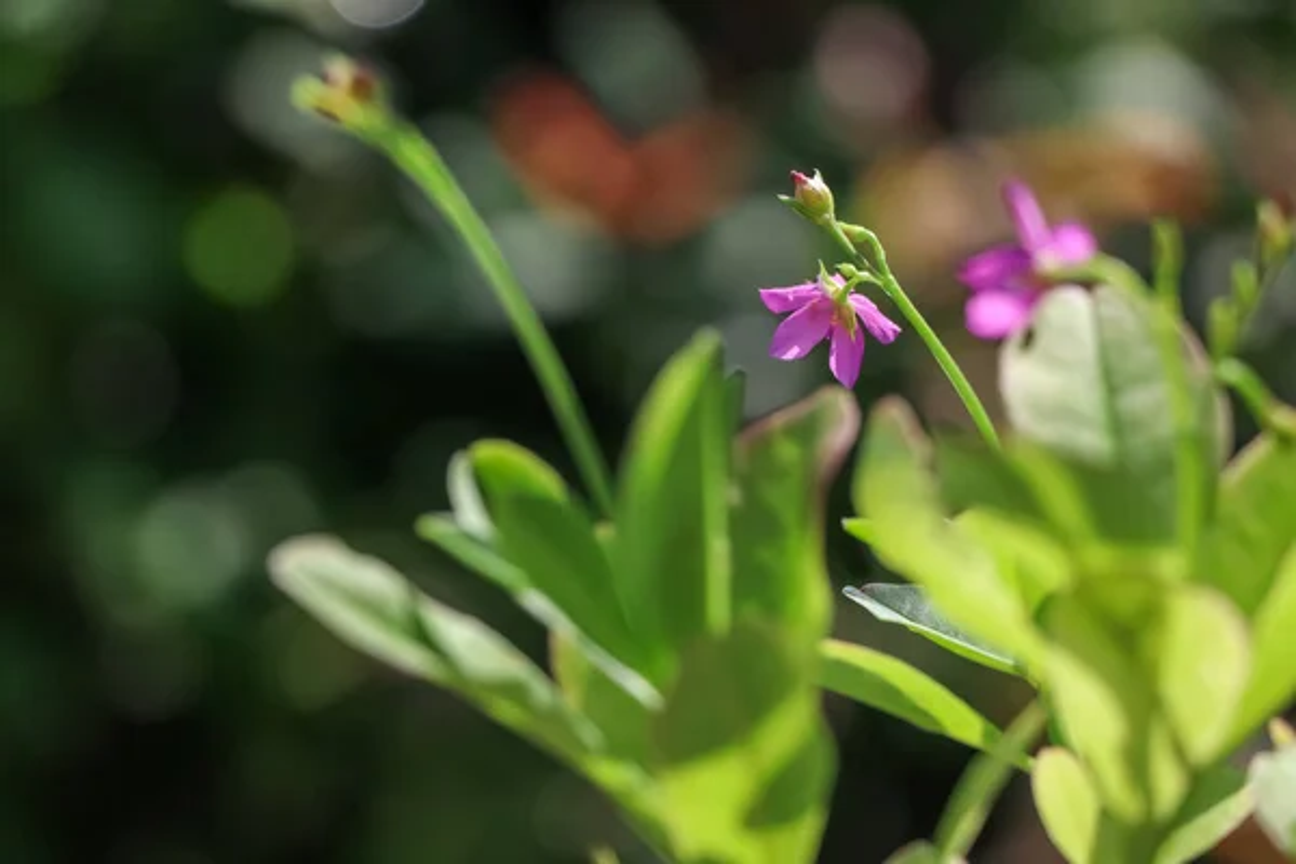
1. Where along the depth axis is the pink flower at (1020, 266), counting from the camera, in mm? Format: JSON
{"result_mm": 448}
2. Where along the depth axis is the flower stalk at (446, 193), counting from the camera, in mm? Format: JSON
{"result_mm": 452}
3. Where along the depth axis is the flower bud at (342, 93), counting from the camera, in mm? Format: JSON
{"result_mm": 490}
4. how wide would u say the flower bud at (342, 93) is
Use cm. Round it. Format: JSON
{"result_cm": 1}
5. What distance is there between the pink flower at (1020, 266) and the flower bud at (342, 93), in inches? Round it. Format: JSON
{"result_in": 4}
